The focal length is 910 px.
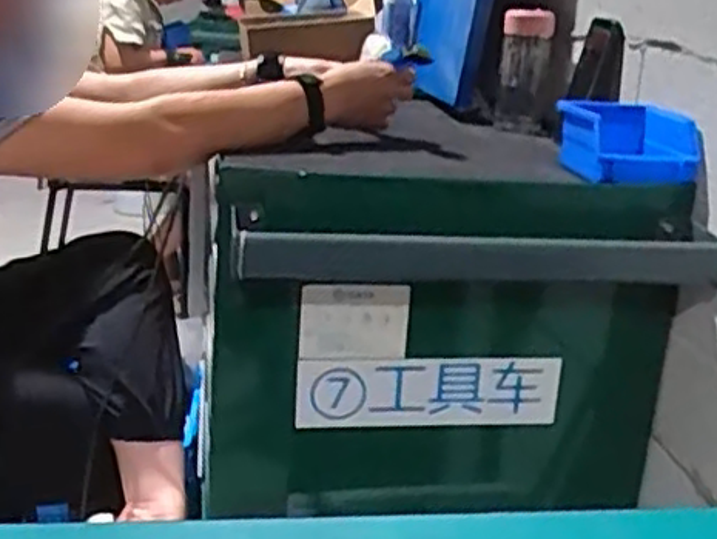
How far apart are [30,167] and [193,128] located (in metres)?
0.166

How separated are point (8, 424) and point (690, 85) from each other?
0.863 m

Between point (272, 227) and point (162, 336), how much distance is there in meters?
0.466

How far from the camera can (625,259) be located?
831mm

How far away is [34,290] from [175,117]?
1.400ft

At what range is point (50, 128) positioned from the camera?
0.857 m

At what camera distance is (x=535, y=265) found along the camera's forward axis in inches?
32.89

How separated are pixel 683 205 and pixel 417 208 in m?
0.276

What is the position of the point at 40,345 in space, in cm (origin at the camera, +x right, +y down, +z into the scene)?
(-41.4, 10.0, 118.0)

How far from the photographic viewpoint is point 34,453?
111.7 cm

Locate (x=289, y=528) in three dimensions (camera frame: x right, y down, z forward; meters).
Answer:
(-0.041, 0.155, 0.544)

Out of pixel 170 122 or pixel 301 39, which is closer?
pixel 170 122

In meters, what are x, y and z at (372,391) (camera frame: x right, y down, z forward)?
(0.014, 0.120, 0.895)

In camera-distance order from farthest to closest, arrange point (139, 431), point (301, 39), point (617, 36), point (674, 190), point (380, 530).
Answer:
point (301, 39)
point (139, 431)
point (617, 36)
point (674, 190)
point (380, 530)

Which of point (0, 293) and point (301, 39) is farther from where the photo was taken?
point (301, 39)

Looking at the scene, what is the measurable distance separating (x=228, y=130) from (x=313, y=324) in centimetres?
23.0

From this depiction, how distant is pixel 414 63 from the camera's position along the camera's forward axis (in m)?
1.031

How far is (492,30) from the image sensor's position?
1211mm

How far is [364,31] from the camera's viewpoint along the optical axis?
161.7 cm

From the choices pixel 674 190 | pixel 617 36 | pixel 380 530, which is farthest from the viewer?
pixel 617 36

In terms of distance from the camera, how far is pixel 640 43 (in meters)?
1.018

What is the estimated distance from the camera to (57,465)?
113.0 cm

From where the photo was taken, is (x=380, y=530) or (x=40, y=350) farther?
(x=40, y=350)
